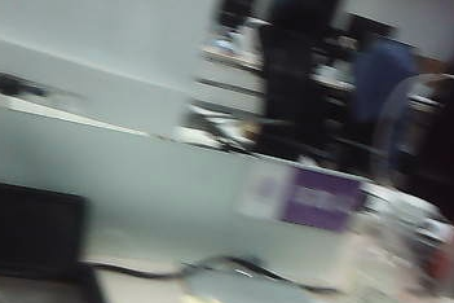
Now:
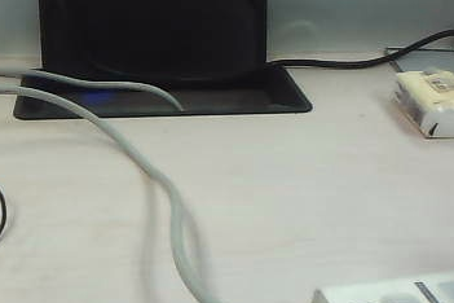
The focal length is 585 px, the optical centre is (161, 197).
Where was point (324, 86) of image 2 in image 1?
[125, 293]
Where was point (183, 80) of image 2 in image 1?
[5, 268]
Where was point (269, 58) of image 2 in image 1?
[83, 260]
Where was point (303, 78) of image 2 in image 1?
[109, 283]
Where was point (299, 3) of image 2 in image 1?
[115, 217]
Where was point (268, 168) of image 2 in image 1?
out of view
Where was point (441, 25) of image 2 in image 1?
[224, 247]
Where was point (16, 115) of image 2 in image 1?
out of view
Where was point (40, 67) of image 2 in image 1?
out of view
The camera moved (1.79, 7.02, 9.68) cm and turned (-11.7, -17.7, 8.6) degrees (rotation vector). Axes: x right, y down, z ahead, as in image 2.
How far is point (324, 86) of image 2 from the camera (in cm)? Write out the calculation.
In image 1: (125, 293)
Lens distortion: small
Without the rotation = (125, 293) rotated by (11.7, 17.7, -8.6) degrees = (314, 164)
Disparity in y = 164 - 86 = 78 px
Pixels from centre = 164 - 197 = -33 px
Depth = (focal length * move down - pixels from centre * move ahead) / disparity = (585 * 7.02 - (-33) * 9.68) / 78 = (4106.7 - (-319.44)) / 78 = 4426.14 / 78 = 56.7 cm
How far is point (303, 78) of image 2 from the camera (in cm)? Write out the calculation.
In image 1: (109, 283)
Lens distortion: small
Without the rotation = (109, 283) rotated by (11.7, 17.7, -8.6) degrees = (296, 156)
Disparity in y = 156 - 78 = 78 px
Pixels from centre = 156 - 197 = -41 px
Depth = (focal length * move down - pixels from centre * move ahead) / disparity = (585 * 7.02 - (-41) * 9.68) / 78 = (4106.7 - (-396.88)) / 78 = 4503.58 / 78 = 57.7 cm
